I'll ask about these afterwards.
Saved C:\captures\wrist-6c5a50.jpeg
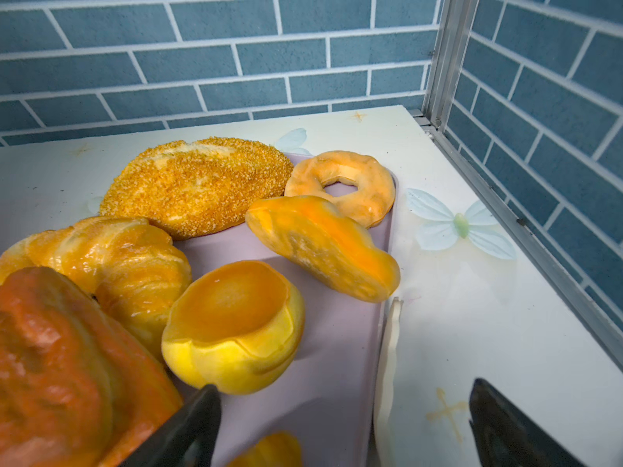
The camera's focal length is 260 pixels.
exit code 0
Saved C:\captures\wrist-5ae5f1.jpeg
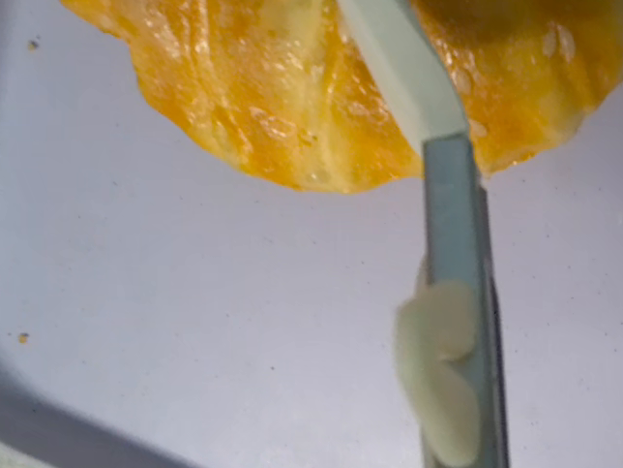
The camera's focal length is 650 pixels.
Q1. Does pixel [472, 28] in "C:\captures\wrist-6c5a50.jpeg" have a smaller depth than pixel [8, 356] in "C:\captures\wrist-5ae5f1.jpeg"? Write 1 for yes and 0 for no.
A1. 0

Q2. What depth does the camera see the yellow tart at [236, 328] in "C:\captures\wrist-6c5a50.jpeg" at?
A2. 12.4 cm

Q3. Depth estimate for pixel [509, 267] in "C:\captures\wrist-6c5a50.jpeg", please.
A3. 20.3 cm

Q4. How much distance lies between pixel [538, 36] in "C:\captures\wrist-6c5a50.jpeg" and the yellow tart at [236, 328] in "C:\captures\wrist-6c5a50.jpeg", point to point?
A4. 37.6 cm

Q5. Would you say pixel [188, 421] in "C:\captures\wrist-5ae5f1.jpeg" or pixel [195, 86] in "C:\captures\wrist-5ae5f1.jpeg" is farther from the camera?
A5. pixel [188, 421] in "C:\captures\wrist-5ae5f1.jpeg"

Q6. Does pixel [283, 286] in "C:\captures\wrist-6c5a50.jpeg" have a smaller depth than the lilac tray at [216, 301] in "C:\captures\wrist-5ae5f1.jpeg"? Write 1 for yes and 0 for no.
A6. 1

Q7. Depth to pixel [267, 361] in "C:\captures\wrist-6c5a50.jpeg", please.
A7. 11.8 cm

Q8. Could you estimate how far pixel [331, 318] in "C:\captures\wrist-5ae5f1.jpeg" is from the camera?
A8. 18.6 cm

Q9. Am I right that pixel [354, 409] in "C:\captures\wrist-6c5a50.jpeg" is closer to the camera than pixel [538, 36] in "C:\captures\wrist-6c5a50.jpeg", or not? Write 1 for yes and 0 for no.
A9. 1

